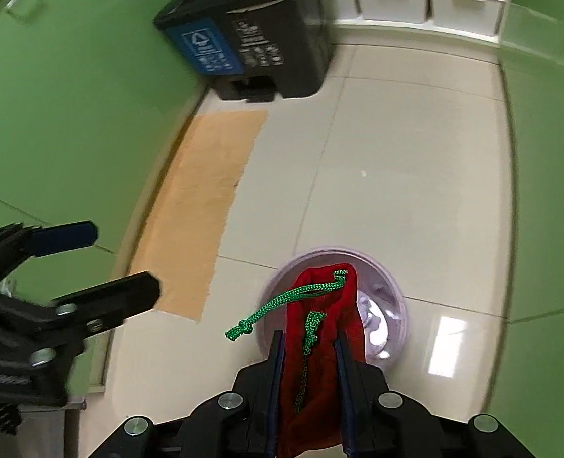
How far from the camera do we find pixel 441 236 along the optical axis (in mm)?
582

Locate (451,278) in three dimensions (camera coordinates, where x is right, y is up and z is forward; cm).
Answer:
(33.8, -9.3, 54.6)

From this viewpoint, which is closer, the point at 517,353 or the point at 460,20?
the point at 517,353

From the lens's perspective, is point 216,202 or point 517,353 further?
point 216,202

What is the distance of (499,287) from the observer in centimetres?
50.5

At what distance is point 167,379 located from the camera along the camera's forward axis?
0.662m

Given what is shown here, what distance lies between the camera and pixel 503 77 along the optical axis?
26.31 inches

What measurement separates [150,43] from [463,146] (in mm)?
865

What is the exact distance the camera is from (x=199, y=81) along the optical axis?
3.098 ft

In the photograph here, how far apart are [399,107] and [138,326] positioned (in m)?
0.908

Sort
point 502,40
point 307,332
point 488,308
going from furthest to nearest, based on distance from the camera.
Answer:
point 502,40
point 488,308
point 307,332

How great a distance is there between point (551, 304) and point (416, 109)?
0.593 meters

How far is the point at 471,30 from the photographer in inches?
25.80

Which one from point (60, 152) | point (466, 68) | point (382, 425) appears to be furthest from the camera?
point (466, 68)

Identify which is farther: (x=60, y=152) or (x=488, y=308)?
(x=60, y=152)

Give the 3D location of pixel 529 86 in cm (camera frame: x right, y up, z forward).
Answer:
(49.4, 32.0, 43.7)

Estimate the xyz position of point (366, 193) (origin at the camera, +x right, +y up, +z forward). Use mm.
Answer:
(186, 82, 671)

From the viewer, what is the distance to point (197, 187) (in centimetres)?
83.4

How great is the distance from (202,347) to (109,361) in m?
0.348

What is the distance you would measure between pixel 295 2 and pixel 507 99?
618 millimetres

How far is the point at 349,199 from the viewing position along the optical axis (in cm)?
67.9

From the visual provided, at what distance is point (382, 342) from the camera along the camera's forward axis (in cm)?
50.1

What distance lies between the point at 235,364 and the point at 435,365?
0.419m
